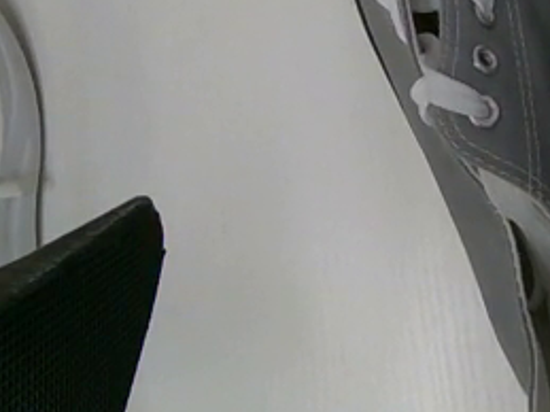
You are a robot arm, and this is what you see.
Input: Estimate the camera's range to pixel (x=64, y=245).
Options: 3cm | 13cm | 6cm
Output: 13cm
Input: How much farther into the scene does pixel (x=115, y=185) lie than pixel (x=349, y=287)?
Options: 6cm | 9cm
Output: 9cm
Input: Let me know the depth of pixel (x=548, y=5).
Options: 25cm | 86cm | 46cm | 13cm
Output: 25cm
Input: From where this photo was taken, how far away is pixel (x=519, y=325)?
Options: 18cm | 13cm | 36cm | 25cm
Output: 25cm
Input: Where along the depth axis is pixel (x=100, y=408), counting from the camera?
Options: 49cm | 7cm | 13cm | 25cm
Output: 13cm
Input: What's the z-distance of pixel (x=221, y=32) from the camera?
Options: 115cm | 67cm | 195cm | 39cm
Output: 39cm
Input: Pixel (x=64, y=245) and pixel (x=115, y=185): distance?
Options: 32cm | 16cm
Output: 32cm
